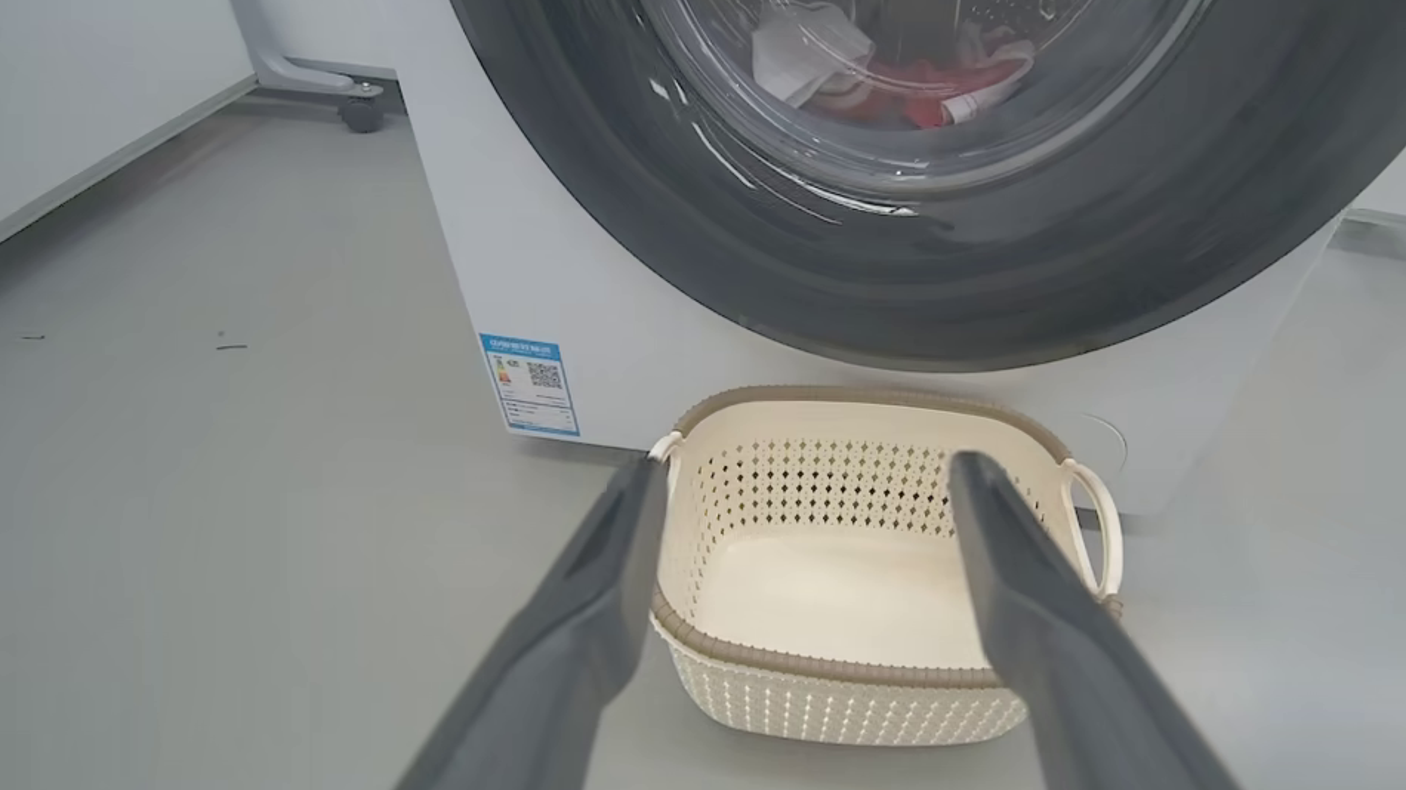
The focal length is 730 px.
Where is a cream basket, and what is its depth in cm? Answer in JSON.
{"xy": [813, 608], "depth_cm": 52.1}
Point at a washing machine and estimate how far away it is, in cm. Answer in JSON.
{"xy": [910, 108], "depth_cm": 43.0}
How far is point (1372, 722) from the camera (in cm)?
48.8
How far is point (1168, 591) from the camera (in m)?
0.559
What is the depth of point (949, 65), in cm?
42.5
